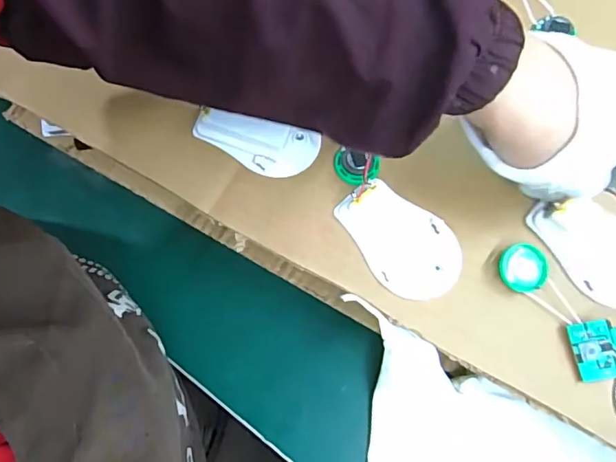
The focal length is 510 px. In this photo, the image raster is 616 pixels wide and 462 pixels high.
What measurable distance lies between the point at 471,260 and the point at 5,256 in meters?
0.249

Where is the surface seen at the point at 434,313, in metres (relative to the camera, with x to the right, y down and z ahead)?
(0.075, 0.049, 0.305)

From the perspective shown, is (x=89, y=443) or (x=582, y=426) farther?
(x=582, y=426)

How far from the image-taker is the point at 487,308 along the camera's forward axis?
308 mm

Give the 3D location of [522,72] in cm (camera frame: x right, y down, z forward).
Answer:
(8.5, -6.3, 20.7)

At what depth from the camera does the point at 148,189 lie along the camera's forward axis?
395mm

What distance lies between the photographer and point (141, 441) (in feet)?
0.760

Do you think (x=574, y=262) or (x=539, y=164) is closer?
(x=539, y=164)

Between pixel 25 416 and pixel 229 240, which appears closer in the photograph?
pixel 25 416

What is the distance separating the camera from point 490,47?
0.651 feet

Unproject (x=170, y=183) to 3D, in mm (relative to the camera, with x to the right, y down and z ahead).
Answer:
(-88, -30, 328)

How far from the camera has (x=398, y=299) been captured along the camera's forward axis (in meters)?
0.307

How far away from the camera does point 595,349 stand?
0.292 metres

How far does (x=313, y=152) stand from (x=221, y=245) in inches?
4.32

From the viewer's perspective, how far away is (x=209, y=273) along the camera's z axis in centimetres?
37.9

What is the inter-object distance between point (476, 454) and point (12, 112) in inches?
16.84

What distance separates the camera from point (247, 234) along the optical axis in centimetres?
31.8

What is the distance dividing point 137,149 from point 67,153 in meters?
0.108

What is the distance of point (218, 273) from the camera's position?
0.379 metres

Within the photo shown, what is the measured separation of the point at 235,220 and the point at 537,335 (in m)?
0.192

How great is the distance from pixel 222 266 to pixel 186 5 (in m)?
0.216

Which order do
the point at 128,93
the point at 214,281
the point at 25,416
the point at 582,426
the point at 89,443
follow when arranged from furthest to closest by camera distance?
the point at 214,281
the point at 128,93
the point at 582,426
the point at 89,443
the point at 25,416

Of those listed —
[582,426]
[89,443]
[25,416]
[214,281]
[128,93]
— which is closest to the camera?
[25,416]
